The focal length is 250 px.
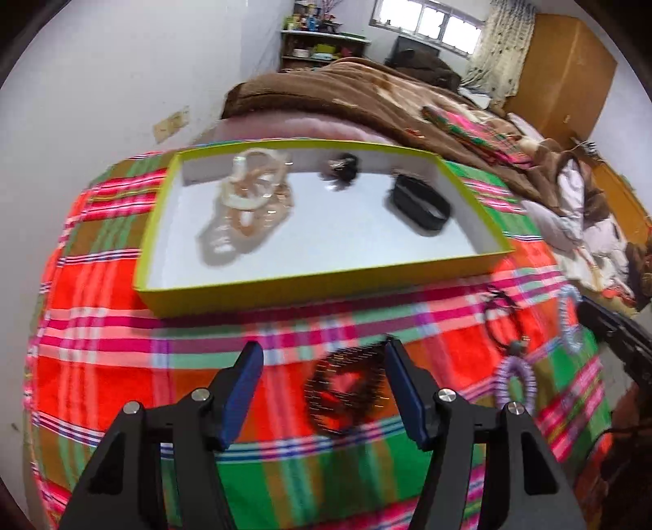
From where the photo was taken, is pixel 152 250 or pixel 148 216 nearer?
pixel 152 250

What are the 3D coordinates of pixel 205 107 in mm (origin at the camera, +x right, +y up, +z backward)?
(-610, 905, -970)

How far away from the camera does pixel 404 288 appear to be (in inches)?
6.70

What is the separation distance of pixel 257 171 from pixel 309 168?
3.05 inches

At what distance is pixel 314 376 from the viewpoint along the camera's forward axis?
130 millimetres

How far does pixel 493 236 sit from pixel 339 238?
0.148 meters

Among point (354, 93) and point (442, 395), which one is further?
point (354, 93)

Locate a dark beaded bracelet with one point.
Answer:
(346, 391)

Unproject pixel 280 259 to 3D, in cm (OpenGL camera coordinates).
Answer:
(-2.8, 1.5, -16.7)

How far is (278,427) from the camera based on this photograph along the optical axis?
0.366ft

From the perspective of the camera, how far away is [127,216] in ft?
0.559

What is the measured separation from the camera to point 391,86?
0.620m

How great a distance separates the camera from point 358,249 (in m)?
0.182

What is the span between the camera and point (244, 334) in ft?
0.441

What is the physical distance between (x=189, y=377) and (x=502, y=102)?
2875mm

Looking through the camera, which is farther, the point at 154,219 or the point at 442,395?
the point at 154,219

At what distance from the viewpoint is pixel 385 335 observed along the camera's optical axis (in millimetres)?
149

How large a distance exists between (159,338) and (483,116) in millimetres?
1782
